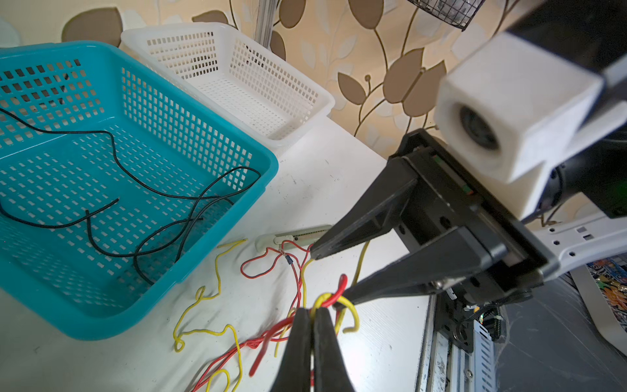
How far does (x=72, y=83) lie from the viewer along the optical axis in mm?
326

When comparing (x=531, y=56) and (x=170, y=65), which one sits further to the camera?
(x=170, y=65)

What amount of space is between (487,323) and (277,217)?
44.7cm

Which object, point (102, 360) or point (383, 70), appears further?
point (383, 70)

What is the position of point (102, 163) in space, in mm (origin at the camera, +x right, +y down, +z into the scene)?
(-326, -46, 337)

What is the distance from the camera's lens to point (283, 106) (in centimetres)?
56.3

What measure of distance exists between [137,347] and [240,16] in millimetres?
719

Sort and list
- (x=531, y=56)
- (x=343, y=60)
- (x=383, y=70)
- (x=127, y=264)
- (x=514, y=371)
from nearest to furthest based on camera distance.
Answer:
(x=531, y=56) < (x=127, y=264) < (x=514, y=371) < (x=383, y=70) < (x=343, y=60)

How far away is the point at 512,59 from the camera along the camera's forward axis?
6.0 centimetres

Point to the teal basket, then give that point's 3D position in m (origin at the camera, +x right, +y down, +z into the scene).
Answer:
(267, 163), at (-0.069, -0.045, 0.328)

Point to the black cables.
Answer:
(150, 189)

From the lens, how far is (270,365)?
27.0 cm

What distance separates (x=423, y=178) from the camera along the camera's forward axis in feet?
0.421

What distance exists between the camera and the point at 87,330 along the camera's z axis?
0.158m

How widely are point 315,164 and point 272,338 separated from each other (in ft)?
1.121

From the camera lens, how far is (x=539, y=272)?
102 millimetres

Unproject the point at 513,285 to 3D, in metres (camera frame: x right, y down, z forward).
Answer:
(0.103, 0.044, 0.113)

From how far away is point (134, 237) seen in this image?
0.966 ft

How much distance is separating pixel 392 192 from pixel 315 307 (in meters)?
0.076
